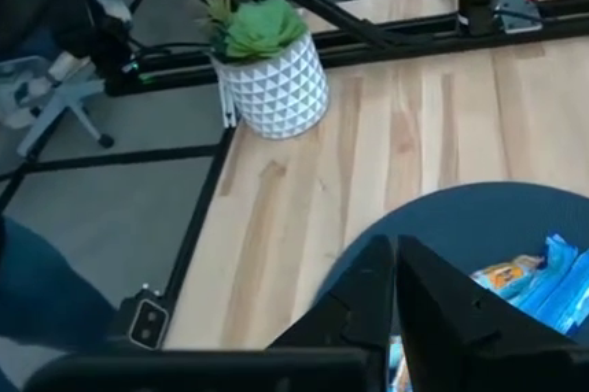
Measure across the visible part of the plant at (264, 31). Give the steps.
Actual span ≈ 11.7 cm
Edges: (206, 17), (297, 39)
Span in pixels = √((297 - 206)² + (39 - 17)²) = 94 px
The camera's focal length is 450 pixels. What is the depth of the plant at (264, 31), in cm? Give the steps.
Distance from the camera = focal length × actual span / span in pixels = 450 × 11.7 / 94 = 56.0 cm
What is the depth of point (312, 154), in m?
0.59
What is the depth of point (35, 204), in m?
1.96
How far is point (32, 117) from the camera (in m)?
2.30
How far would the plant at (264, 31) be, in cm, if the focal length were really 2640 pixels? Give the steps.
Distance from the camera = focal length × actual span / span in pixels = 2640 × 11.7 / 94 = 328.6 cm
